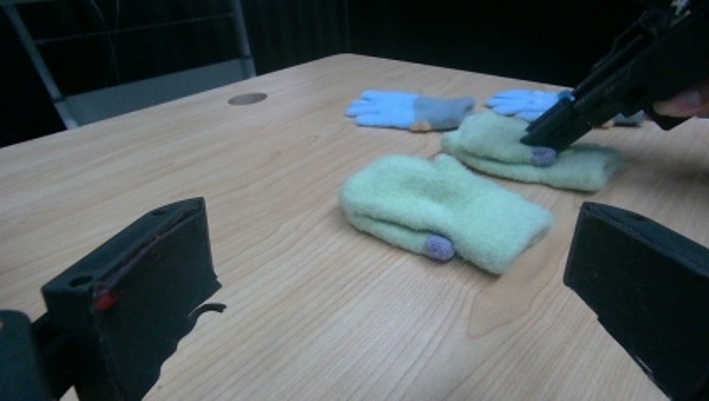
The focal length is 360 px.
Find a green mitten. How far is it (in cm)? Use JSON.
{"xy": [417, 201], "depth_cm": 21.0}
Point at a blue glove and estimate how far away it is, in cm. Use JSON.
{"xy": [387, 109], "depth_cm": 37.4}
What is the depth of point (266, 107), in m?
0.434
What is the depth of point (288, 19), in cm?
180.3
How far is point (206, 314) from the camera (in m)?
0.177
